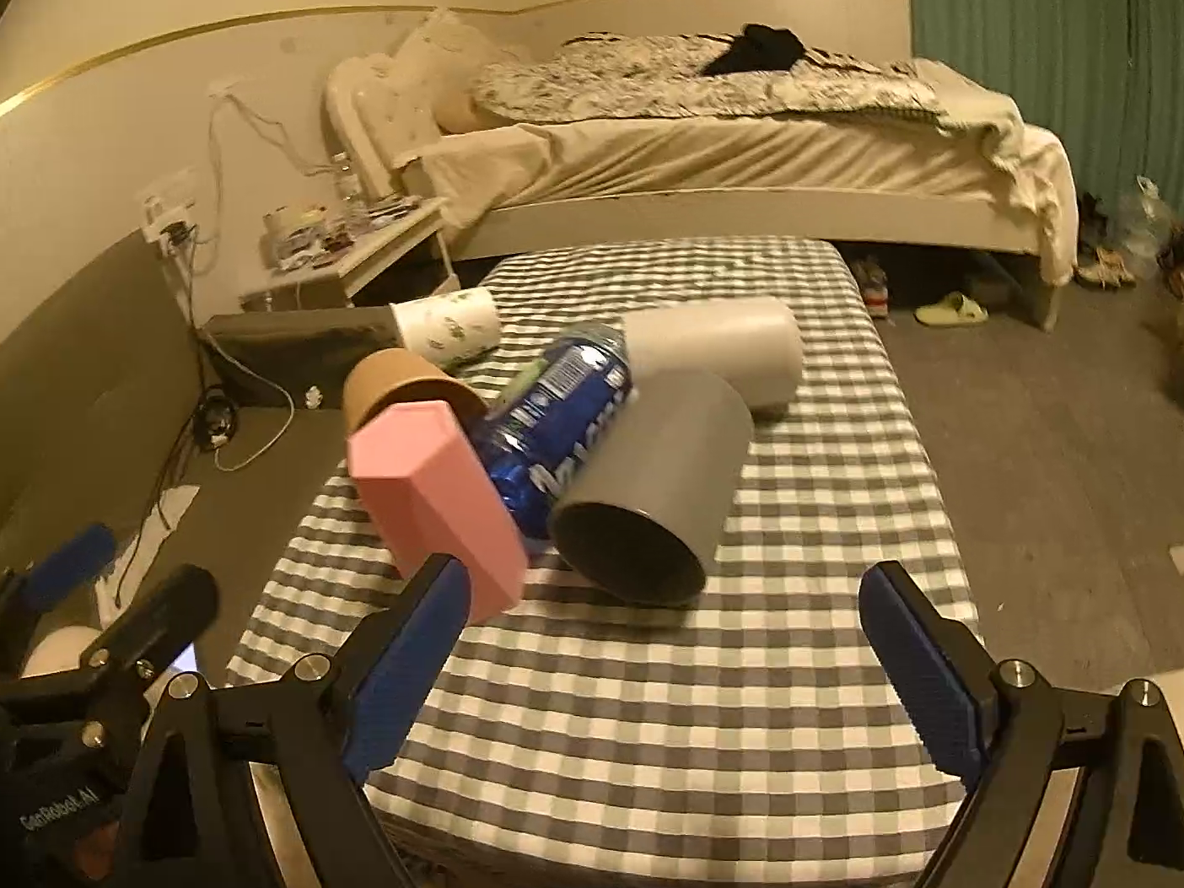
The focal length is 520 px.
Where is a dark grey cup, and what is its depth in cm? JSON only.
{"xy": [655, 483], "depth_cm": 20.0}
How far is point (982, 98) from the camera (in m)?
1.027
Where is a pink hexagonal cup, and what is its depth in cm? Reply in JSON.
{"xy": [440, 508], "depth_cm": 18.8}
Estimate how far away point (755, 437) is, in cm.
31.3
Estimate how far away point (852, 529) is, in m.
0.250
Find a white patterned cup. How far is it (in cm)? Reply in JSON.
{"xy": [449, 327], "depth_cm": 37.2}
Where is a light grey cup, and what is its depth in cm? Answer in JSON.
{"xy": [727, 348], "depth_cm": 28.9}
